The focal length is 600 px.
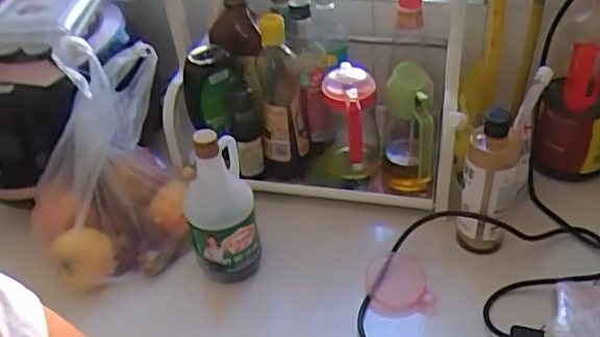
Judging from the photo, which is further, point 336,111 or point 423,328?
point 336,111

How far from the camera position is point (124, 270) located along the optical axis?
32.08 inches

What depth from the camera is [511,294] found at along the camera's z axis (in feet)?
2.47

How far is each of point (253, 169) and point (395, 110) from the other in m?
0.24

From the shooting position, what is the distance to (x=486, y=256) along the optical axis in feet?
2.61

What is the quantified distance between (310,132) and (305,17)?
180mm

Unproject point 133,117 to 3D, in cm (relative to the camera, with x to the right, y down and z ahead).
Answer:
(-22.3, -6.9, 80.4)

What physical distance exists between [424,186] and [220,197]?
320mm

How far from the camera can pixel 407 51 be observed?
38.54 inches

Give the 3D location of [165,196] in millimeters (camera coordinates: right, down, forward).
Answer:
(-186, 38, 823)

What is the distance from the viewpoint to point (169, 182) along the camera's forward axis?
834 mm

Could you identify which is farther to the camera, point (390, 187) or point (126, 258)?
point (390, 187)

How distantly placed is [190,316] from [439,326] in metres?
0.32

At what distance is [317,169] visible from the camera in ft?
3.10

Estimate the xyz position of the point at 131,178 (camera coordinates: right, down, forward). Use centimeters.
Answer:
(-23.4, 1.4, 83.1)

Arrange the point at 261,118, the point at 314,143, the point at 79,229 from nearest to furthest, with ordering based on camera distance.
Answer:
the point at 79,229
the point at 261,118
the point at 314,143

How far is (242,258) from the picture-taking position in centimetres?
77.7

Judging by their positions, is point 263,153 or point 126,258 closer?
point 126,258

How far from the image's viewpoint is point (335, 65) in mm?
899

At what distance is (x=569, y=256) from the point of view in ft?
2.57

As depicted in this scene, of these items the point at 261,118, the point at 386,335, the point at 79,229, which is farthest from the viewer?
the point at 261,118

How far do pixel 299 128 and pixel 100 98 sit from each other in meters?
0.29

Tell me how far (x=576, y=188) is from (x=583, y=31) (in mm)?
257
